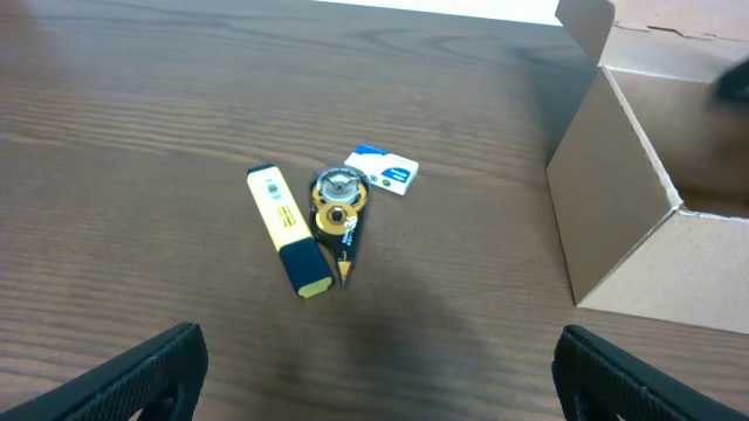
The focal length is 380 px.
would 0.2 m of forward travel leave the gripper short of the cardboard box at (648, 168)
Answer: no
Based on the wrist camera, what up or down move of the end effector aligns it with the cardboard box at (648, 168)? Measure in m.
Answer: up 0.006
Where does the cardboard box at (648, 168) sit laterally compared with the fingertips? Measure in m.
Answer: right 0.141
In order to align with the yellow highlighter at (310, 276), should the arm translate left or right?
Answer: left
Project the fingertip-to-yellow highlighter at (310, 276) vector onto the approach axis: how long is it? Measure in m. Digits only.
Answer: 0.121
